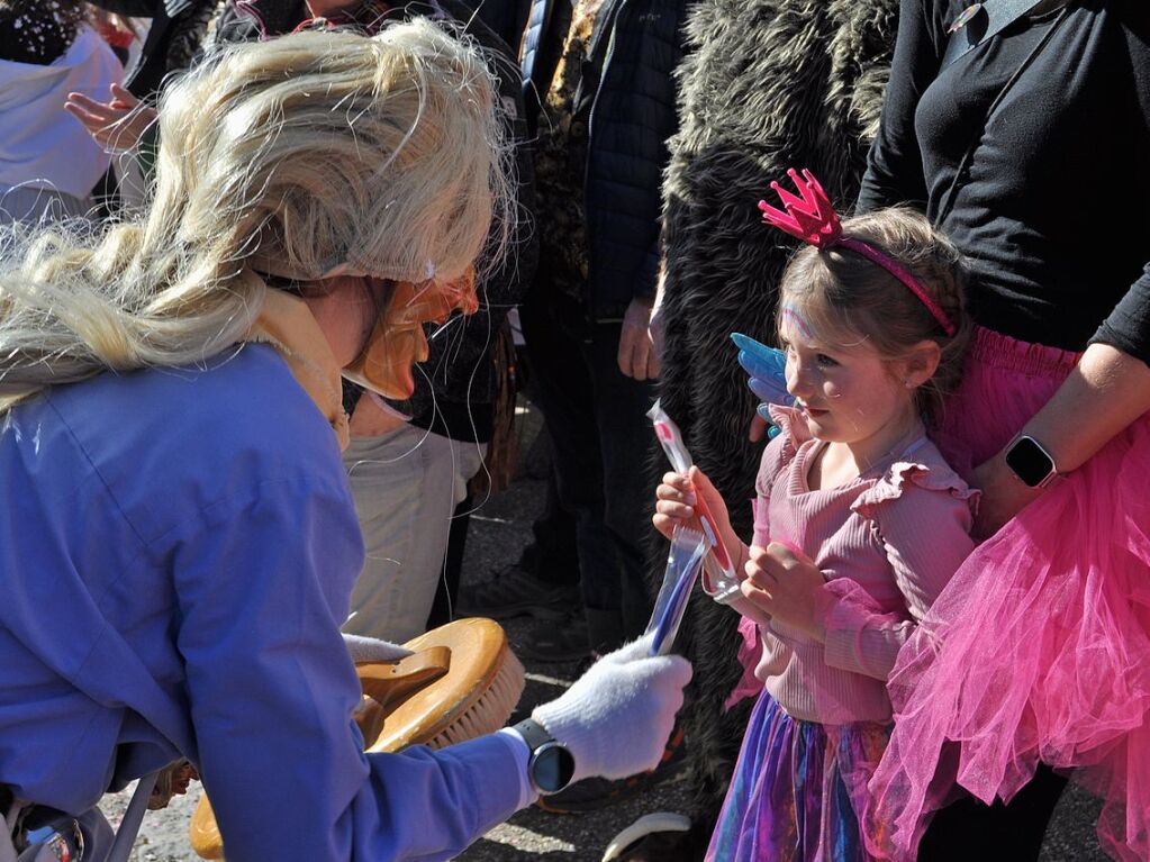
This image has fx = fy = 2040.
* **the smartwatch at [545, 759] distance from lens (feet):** 5
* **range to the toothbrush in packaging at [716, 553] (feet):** 6
